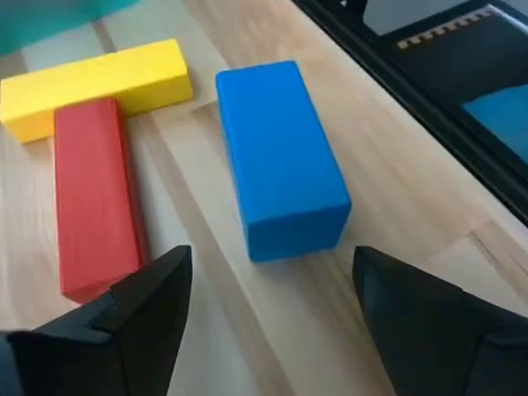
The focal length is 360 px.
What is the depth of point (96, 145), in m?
0.128
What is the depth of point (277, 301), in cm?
11.1
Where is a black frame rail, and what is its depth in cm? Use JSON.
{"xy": [460, 144], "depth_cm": 14.0}
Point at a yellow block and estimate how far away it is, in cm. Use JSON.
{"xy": [98, 86], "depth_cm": 14.1}
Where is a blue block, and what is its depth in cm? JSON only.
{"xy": [278, 155], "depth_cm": 10.2}
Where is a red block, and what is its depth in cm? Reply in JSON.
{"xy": [95, 198], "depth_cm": 11.6}
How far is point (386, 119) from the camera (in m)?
0.148
